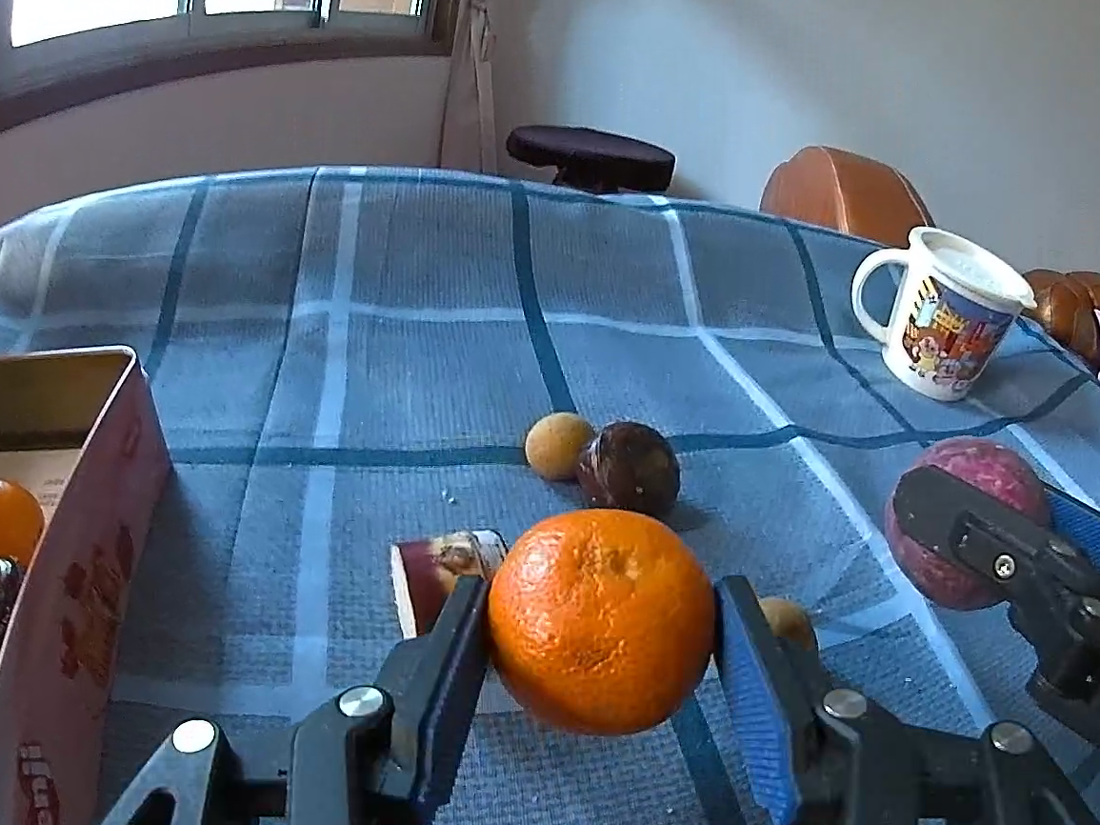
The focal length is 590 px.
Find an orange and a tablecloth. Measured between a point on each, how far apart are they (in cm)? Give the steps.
Orange: pixel (602, 621), depth ≈ 9.8 cm
Tablecloth: pixel (421, 354), depth ≈ 27.1 cm
Difference in the image plane ≈ 11.1 cm
Depth difference = 27.1 − 9.8 = 17.3 cm
Distance = √(difference in the image plane² + depth difference²) = √(11.1² + 17.3²) = 20.6 cm
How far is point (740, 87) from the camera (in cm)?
206.2
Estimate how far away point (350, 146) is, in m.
1.607
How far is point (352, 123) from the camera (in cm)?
156.6
